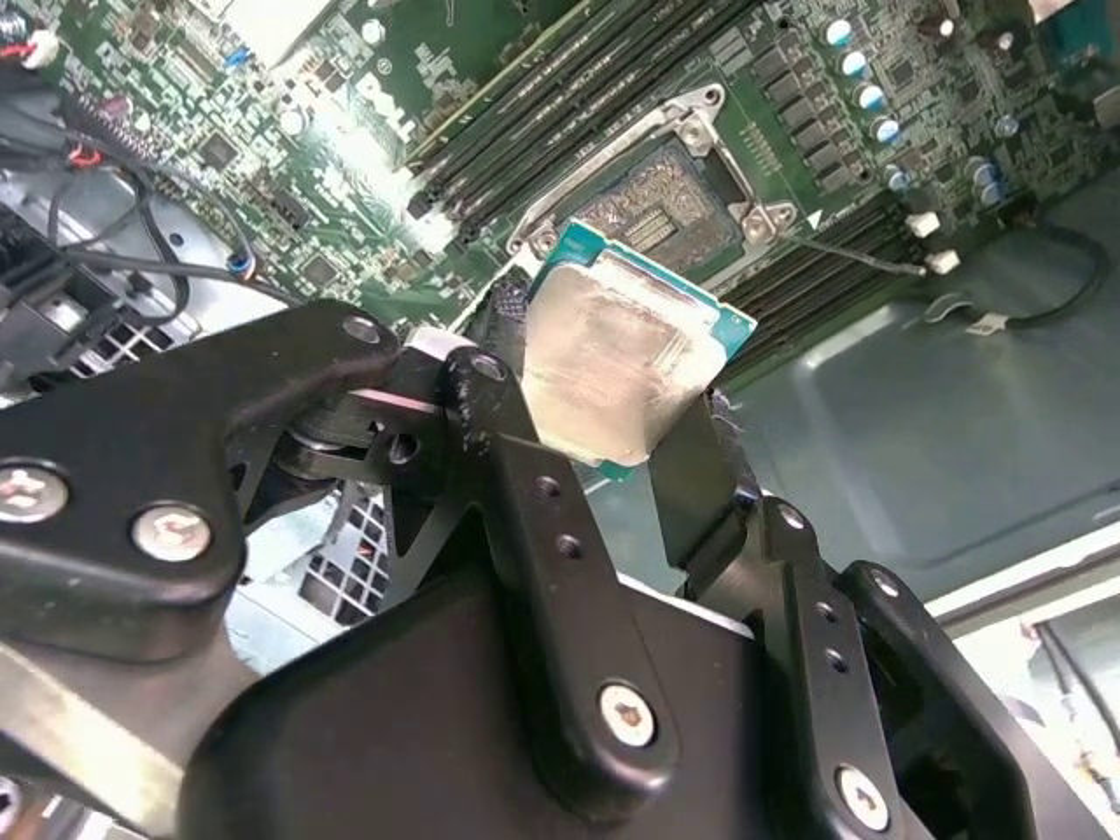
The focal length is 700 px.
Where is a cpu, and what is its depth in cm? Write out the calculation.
Pixel: (615, 364)
Endpoints: (527, 310), (689, 402)
Size in the image = √((689 - 527)² + (402 - 310)²) = 186 px
Actual size ≈ 4.1 cm
Distance = focal length × actual size / size in the image = 700 × 4.1 / 186 = 15.4 cm
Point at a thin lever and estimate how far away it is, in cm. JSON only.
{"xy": [863, 256], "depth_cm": 28.5}
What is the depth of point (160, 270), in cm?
27.8
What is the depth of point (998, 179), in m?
0.269
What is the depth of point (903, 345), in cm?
28.7
